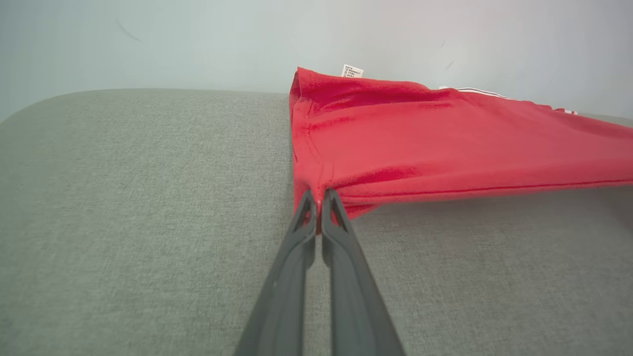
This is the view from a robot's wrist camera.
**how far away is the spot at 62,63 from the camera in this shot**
It's roughly 395 millimeters from the lens.

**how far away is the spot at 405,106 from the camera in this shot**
It's roughly 271 millimeters from the lens.

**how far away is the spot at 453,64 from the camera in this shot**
It's roughly 459 millimeters from the lens.

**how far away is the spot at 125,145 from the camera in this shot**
It's roughly 211 millimeters from the lens.

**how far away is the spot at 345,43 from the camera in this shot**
It's roughly 416 millimeters from the lens.

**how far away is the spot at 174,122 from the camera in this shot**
It's roughly 239 millimeters from the lens.

